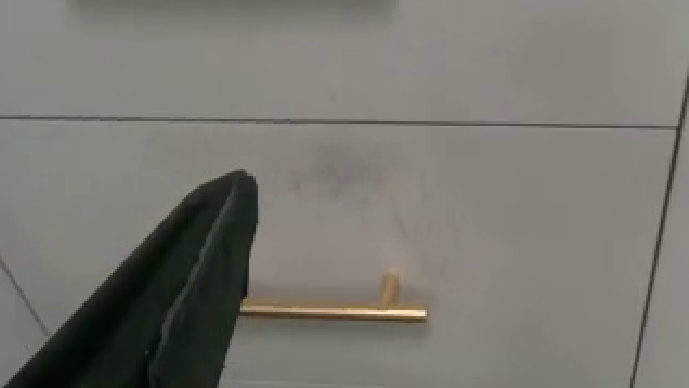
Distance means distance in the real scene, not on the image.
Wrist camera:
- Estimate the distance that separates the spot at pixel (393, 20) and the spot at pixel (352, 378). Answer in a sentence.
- The segment joining the spot at pixel (393, 20) and the spot at pixel (352, 378) has a length of 28.0 centimeters.
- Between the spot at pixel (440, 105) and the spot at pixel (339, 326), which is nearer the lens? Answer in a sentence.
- Between the spot at pixel (339, 326) and the spot at pixel (440, 105), the one more in the foreground is the spot at pixel (440, 105).
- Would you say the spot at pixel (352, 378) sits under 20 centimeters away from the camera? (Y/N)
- N
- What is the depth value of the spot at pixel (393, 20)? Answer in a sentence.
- The spot at pixel (393, 20) is at a depth of 33.2 centimeters.
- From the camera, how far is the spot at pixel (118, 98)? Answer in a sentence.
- The distance from the camera to the spot at pixel (118, 98) is 38.7 centimeters.
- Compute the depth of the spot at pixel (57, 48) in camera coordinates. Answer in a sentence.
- The spot at pixel (57, 48) appears at a camera distance of 37.3 centimeters.
